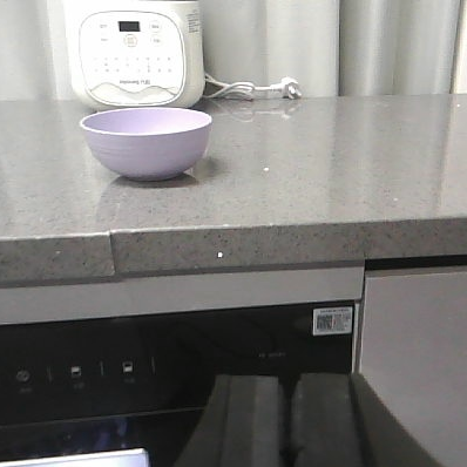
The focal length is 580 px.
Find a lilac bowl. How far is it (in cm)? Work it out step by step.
Position in the image: (143, 143)
Edges: (88, 144), (207, 144)
Apparent size = 207 - 88 = 119 px
True size: about 11.6 cm
Distance from the camera = focal length * true size / apparent size = 580 * 11.6 / 119 = 56.5 cm
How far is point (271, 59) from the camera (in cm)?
107.5
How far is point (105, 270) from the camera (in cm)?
50.0
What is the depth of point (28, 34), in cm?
100.1
